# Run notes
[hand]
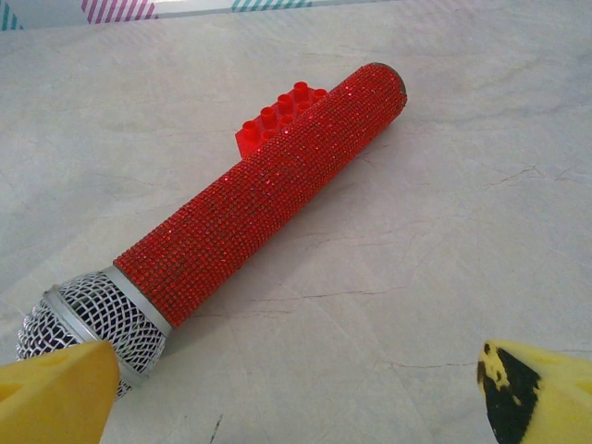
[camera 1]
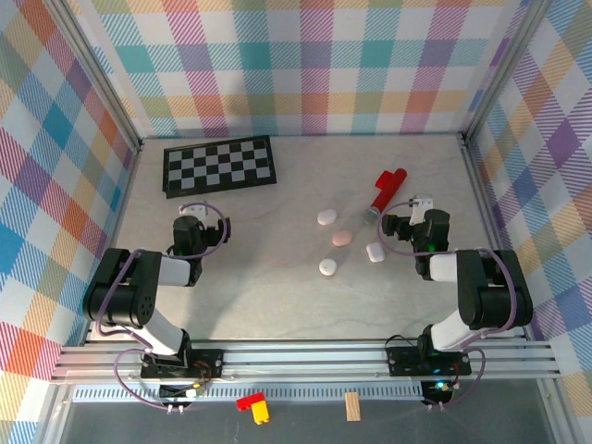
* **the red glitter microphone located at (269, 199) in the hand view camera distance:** 16.8 cm
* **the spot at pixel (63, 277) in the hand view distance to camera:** 19.5 cm
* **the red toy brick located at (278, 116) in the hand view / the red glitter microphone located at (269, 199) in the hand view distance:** 8.5 cm
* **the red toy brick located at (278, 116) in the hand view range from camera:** 23.1 cm
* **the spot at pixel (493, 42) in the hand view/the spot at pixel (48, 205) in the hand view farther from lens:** The spot at pixel (493, 42) in the hand view
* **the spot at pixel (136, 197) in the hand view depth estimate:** 22.6 cm
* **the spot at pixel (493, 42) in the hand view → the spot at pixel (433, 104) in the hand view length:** 9.7 cm
